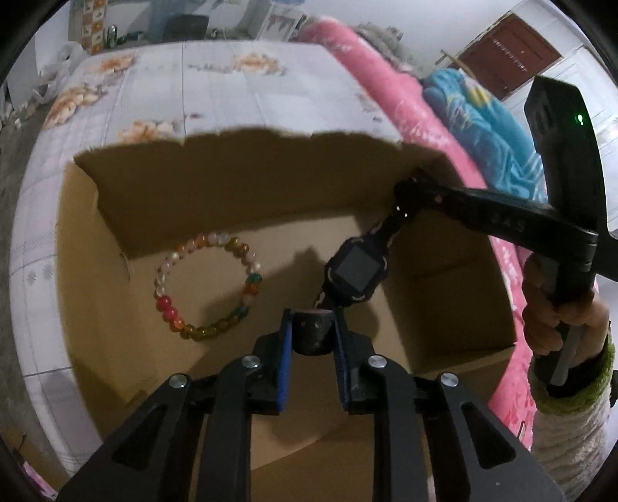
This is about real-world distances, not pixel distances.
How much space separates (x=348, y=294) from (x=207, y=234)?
12.3 centimetres

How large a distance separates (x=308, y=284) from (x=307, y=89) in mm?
323

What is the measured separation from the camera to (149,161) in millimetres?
96

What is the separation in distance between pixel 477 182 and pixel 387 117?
28.4 centimetres

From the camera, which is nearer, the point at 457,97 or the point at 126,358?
the point at 126,358

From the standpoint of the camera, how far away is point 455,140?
1.587 feet

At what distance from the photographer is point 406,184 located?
164 millimetres

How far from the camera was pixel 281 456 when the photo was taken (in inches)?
5.94

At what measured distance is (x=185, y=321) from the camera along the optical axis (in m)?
0.16

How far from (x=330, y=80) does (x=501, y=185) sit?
0.50 meters

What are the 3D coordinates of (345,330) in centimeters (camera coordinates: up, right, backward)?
(-3.1, 1.6, -10.2)

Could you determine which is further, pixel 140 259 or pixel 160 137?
pixel 140 259

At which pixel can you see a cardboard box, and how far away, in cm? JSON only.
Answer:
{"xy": [463, 309], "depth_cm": 21.8}

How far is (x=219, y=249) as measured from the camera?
18.5 cm

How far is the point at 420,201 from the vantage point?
15.5cm

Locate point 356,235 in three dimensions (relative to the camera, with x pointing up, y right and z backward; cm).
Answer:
(2.7, 5.1, -25.3)

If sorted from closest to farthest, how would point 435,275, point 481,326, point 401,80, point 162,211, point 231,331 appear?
point 162,211, point 231,331, point 481,326, point 435,275, point 401,80

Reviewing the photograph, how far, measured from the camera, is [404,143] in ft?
0.57

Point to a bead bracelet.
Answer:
(208, 285)
